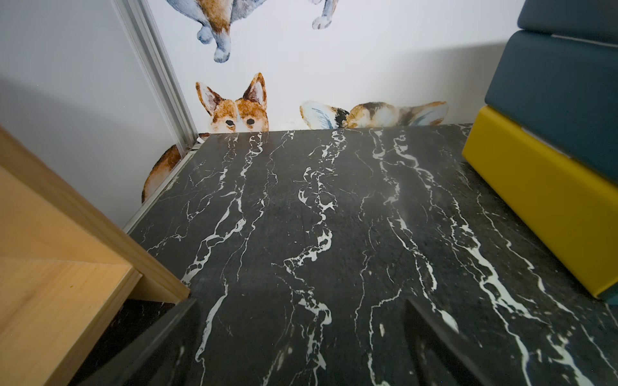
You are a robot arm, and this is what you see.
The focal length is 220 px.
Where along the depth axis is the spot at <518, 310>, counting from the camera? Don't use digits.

One hundred seventy-two millimetres.

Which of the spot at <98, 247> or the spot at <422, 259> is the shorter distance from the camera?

The spot at <98, 247>.

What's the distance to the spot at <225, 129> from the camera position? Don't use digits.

Four hundred eighty-six millimetres.

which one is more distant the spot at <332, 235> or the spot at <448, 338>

The spot at <332, 235>.

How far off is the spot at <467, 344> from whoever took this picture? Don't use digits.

One hundred fifty-nine millimetres.

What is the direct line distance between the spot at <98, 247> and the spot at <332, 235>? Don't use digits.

One hundred ninety-one millimetres.

